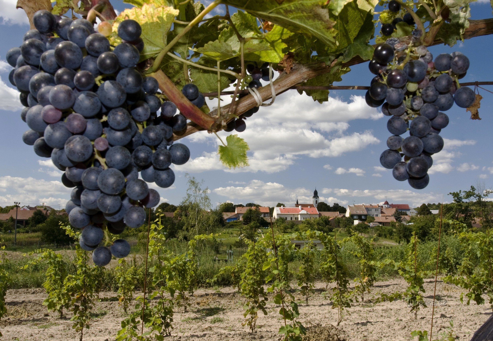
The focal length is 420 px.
[request] Compared to 50 mm, is the bunch of purple grapes near 97,124 wider?
[reply] yes
[request] Give the true size of the bunch of purple grapes near 97,124 along its longest axis. Roughly is fine.
[reply] 159 mm
[request] Which is closest to the camera between the bunch of purple grapes near 97,124 and the grape stem near 202,67?
[reply] the bunch of purple grapes
[request] Using depth, how far is the grape stem near 202,67 from the bunch of purple grapes near 97,124? Roughly is fine.
[reply] 99 mm
[request] In this picture, how far from the camera is the white plastic tie? Roughly is fine.
[reply] 360 mm
[request] The grape stem near 202,67 — how long is it? Roughly is fine.
[reply] 58 mm
